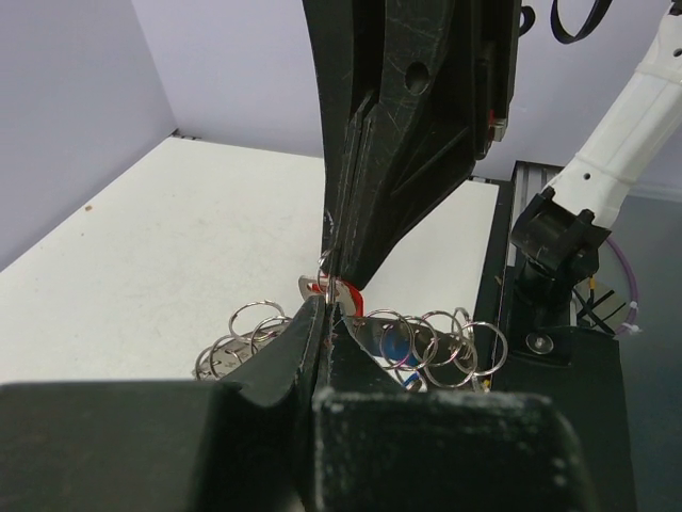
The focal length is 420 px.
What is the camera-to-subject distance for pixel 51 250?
67.2 centimetres

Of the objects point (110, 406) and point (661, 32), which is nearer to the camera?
point (110, 406)

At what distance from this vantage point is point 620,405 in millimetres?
432

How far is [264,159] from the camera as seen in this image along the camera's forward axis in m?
0.823

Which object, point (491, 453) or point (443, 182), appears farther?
point (443, 182)

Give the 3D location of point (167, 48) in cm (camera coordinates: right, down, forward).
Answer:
(-34.2, -42.4, 83.1)

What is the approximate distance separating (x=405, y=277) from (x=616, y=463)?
0.305 metres

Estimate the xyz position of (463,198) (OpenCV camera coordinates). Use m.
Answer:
(0.206, -0.102, 0.694)

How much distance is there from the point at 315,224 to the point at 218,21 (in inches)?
16.77

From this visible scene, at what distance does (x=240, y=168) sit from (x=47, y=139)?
31.8 centimetres

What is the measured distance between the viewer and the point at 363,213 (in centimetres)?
15.7

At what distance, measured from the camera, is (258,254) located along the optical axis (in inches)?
24.90

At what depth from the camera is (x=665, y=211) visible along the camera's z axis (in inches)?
25.14

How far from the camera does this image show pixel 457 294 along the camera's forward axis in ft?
1.815

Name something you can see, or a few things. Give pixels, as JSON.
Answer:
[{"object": "blue key", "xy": [395, 348]}, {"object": "keyring", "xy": [434, 341]}, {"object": "red-headed key", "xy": [352, 300]}]

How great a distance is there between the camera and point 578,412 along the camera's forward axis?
43.0cm

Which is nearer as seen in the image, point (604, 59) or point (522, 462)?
point (522, 462)

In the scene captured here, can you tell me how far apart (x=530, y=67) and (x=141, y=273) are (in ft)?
2.178
